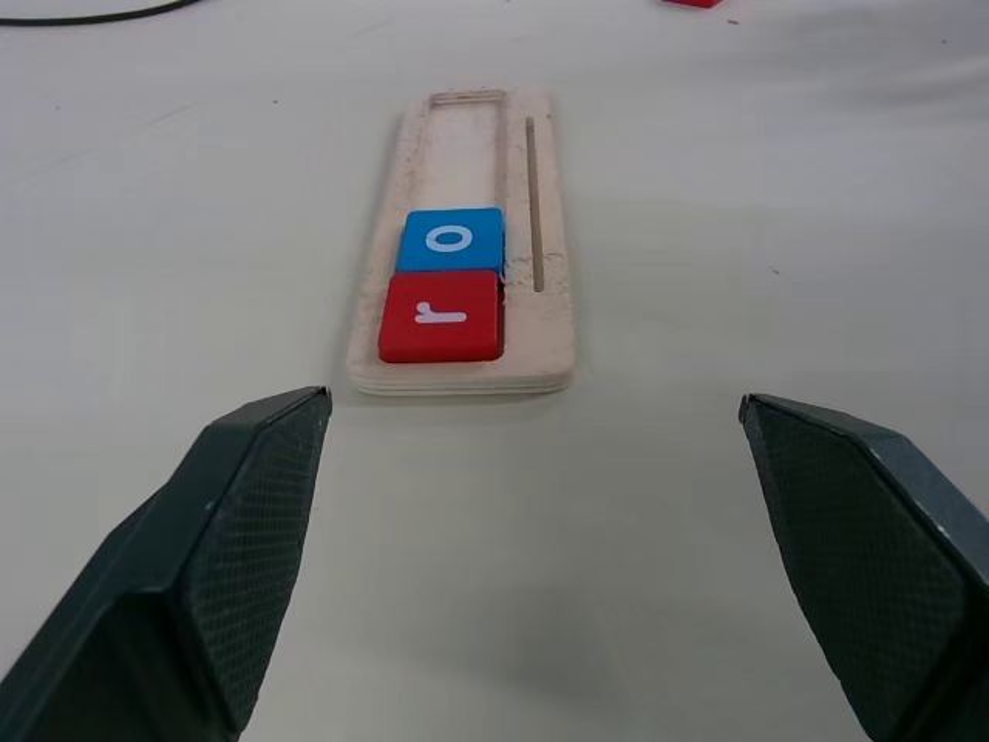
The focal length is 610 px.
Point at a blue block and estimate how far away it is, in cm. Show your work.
Pixel: (452, 238)
Endpoints: (402, 238), (503, 240)
Span in pixels = sqrt((503 - 402)**2 + (240 - 238)**2) = 101 px
Physical span ~ 3.3 cm
Distance = focal length * physical span / span in pixels = 610 * 3.3 / 101 = 19.9 cm
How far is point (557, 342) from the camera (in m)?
0.175
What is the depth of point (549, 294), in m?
0.188
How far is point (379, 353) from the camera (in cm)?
17.3
